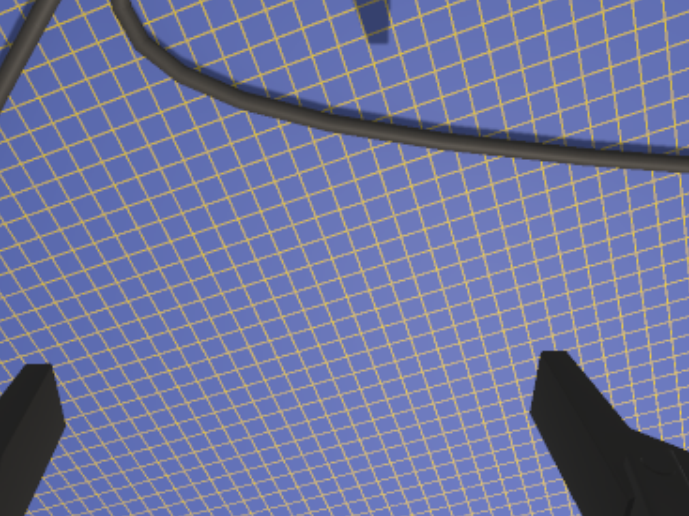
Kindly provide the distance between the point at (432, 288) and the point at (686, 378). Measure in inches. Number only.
4.1
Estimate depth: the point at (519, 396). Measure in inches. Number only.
9.7
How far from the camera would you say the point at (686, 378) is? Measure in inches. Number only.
9.7
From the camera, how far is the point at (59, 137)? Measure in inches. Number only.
7.6
